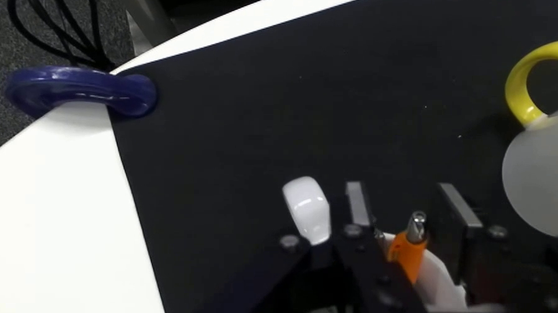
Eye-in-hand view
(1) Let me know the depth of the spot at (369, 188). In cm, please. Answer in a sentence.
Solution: The estimated depth of the spot at (369, 188) from the camera is 28.3 cm.
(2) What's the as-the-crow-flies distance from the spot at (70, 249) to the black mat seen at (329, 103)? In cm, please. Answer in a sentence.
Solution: The vector from the spot at (70, 249) to the black mat seen at (329, 103) has a length of 19.5 cm.
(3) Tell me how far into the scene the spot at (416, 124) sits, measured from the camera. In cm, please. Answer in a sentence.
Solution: In this image, the depth of the spot at (416, 124) is roughly 29.2 cm.
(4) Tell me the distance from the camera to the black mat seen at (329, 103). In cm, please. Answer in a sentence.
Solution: The range from the camera to the black mat seen at (329, 103) is 29.9 cm.
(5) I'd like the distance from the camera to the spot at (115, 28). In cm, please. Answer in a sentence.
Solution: The image puts the spot at (115, 28) at a depth of 111.8 cm.
